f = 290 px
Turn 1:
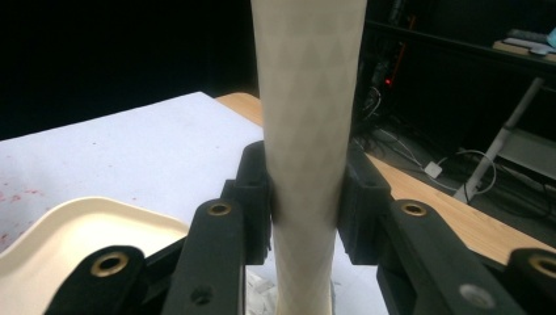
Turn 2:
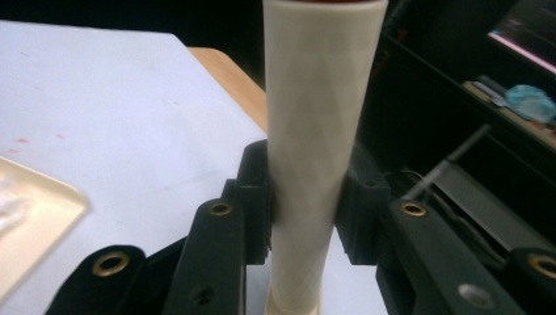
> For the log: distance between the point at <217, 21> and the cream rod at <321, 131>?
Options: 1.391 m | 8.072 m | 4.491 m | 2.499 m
1.391 m
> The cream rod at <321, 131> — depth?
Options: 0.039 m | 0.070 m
0.070 m
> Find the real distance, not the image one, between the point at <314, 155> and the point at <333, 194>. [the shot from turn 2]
0.018 m.
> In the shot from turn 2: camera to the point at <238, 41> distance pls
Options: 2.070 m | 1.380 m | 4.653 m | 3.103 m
1.380 m
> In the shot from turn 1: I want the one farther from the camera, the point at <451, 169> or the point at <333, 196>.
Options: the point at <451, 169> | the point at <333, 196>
the point at <451, 169>
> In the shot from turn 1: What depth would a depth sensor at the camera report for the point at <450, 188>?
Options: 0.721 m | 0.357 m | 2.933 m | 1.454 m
1.454 m
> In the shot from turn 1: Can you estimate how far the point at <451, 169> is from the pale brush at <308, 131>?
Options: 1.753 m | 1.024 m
1.753 m
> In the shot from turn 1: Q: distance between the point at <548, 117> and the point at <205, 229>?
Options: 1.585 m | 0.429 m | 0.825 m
1.585 m
